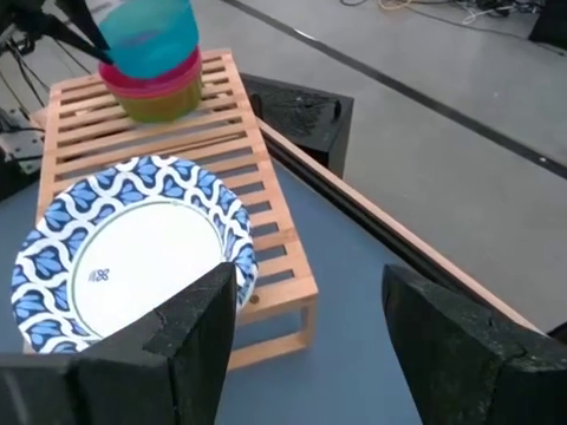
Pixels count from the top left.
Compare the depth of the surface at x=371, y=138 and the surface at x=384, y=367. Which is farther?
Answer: The surface at x=371, y=138
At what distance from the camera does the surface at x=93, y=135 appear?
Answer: Approximately 47.7 cm
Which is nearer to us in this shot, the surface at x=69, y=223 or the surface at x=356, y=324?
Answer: The surface at x=69, y=223
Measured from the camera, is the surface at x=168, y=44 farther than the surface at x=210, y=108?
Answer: No
